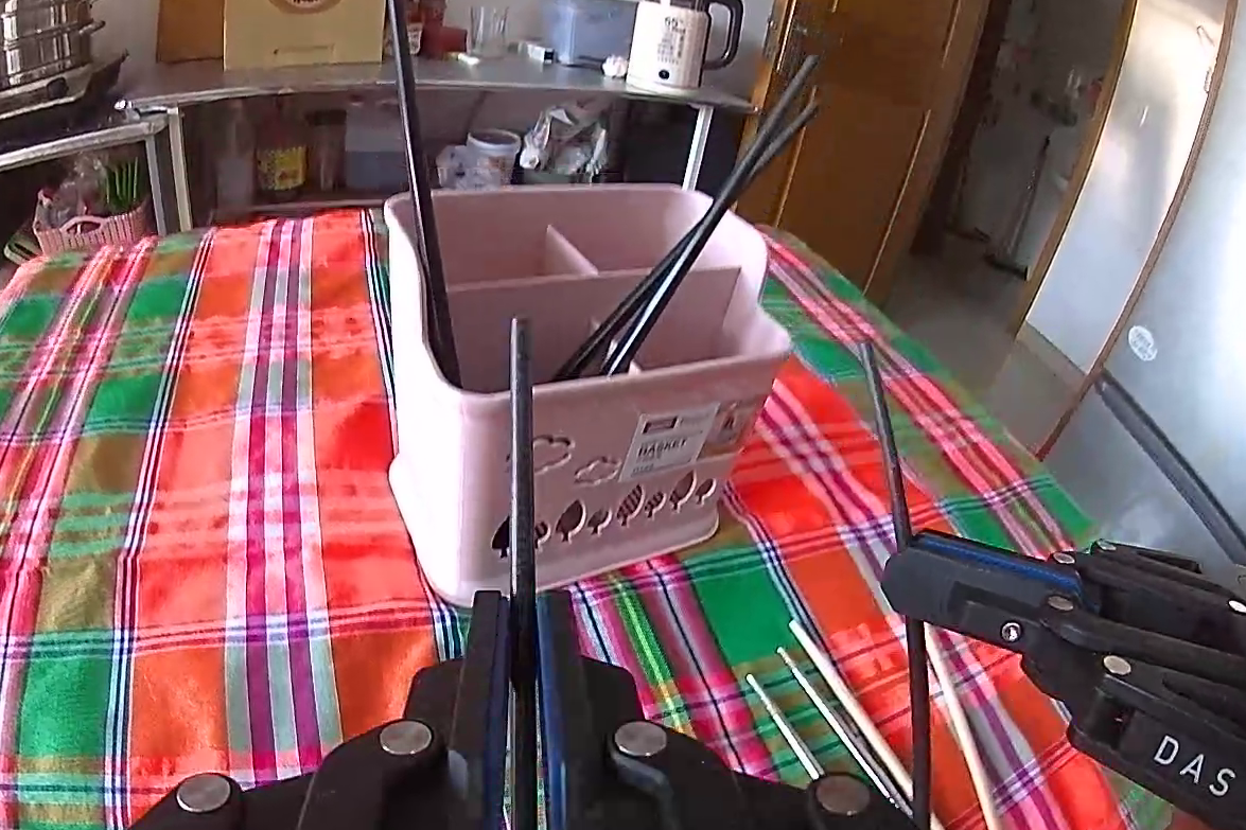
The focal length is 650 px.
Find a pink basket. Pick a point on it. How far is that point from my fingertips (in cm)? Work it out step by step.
Where the fingertips would meet: at (525, 611), depth: about 13.1 cm
Pink basket: at (637, 452), depth: about 24.7 cm
Ahead = object depth - fingertip depth = 24.7 - 13.1 = 11.6 cm
Right of the fingertips: about 4.3 cm
Down from the fingertips: about -3.1 cm
Straight-line distance = sqrt(ahead^2 + right^2 + down^2) = sqrt(11.6^2 + 4.3^2 + (-3.1)^2) = 12.8 cm
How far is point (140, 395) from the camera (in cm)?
33.3
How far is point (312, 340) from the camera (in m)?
0.393
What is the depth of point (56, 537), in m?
0.251
